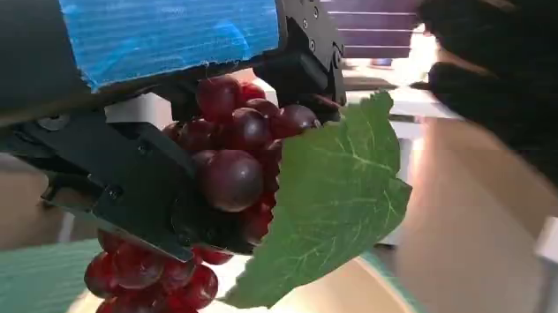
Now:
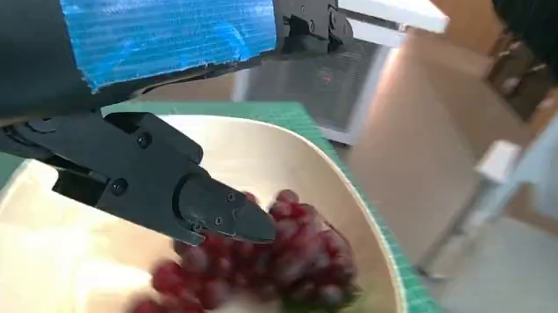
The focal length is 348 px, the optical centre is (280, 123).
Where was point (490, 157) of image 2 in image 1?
[549, 237]
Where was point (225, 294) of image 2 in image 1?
out of view
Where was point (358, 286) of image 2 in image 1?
out of view
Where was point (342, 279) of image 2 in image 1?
out of view
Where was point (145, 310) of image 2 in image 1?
out of view
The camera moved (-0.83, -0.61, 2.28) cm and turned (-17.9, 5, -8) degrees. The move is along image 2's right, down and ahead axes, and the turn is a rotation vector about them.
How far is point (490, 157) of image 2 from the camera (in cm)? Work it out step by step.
Same point in image 1: (549, 237)
Lens distortion: small
With the camera's turn undone = (549, 237) rotated by (17.9, -5, 8) degrees = (480, 151)
Shift in x = 480 − 490 = -10 px
Pixels from centre = 480 − 280 = 200 px
Depth = (focal length × move right − pixels from centre × move ahead) ÷ shift = (348 × (-0.83) − 200 × 2.28) ÷ (-10) = (-288.84 − 456) ÷ (-10) = -744.84 ÷ (-10) = 74.5 cm
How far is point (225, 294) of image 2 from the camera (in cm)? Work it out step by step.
Same point in image 1: out of view, so can't triangulate
Depth ≈ 20.4 cm
